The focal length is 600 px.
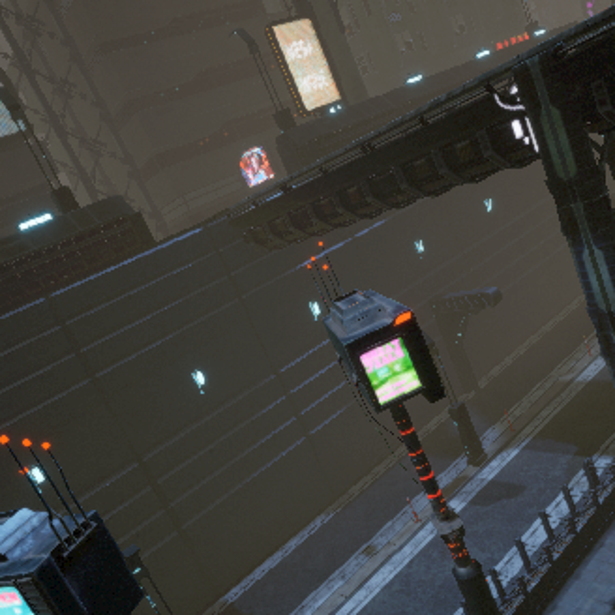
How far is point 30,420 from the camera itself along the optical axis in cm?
1800

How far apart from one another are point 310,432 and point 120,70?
69.4ft

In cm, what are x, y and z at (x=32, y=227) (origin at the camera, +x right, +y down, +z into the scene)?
(-876, -242, 1976)

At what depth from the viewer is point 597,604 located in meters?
13.6

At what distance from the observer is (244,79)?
35980 millimetres

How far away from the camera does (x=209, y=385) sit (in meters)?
21.5

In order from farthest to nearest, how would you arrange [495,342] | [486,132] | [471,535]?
[495,342], [471,535], [486,132]

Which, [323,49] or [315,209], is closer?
[315,209]

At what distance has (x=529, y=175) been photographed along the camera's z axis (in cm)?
3286

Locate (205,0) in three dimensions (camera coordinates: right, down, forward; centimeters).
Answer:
(-564, -1682, 3542)

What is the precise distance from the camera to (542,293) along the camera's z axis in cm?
3268

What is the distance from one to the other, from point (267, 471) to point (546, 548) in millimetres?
10800

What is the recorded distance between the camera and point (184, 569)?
2023 cm

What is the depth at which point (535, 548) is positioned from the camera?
1633 cm

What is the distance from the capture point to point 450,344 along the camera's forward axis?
90.6 feet

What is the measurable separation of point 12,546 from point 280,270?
17.6 metres

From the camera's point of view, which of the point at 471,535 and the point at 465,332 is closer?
the point at 471,535

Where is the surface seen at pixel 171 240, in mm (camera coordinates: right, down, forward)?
(-4665, -2171, 21148)

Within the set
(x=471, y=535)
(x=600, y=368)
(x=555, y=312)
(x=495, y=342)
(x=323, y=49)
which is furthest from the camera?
(x=555, y=312)

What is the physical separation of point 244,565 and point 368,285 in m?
12.4

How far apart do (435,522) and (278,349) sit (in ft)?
42.4

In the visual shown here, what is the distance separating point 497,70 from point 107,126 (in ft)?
83.9

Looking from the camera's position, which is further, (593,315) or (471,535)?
(471,535)
